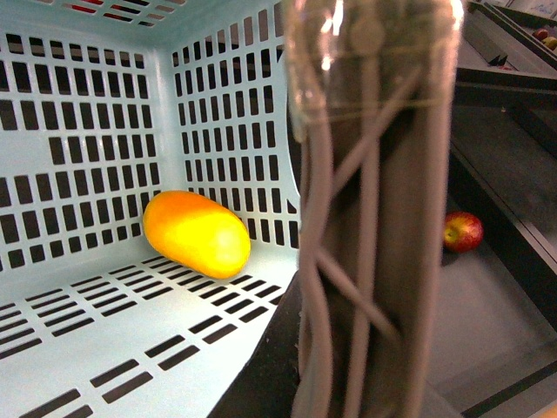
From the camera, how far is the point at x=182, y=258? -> 29.4 centimeters
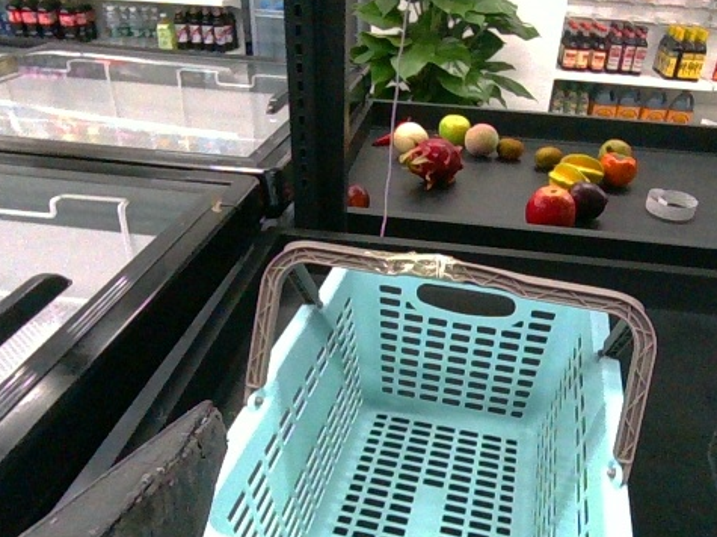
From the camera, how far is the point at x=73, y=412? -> 54.7 centimeters
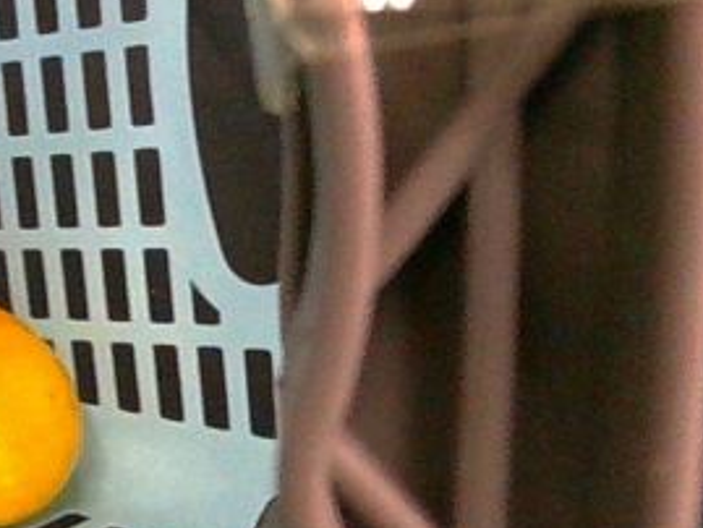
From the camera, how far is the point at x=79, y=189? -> 29.3 centimeters
